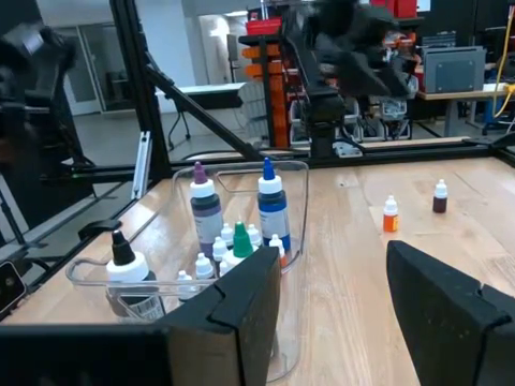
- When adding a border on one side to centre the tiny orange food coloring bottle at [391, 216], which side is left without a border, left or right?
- Left
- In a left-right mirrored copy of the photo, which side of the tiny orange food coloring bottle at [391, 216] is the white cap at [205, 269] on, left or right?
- Right
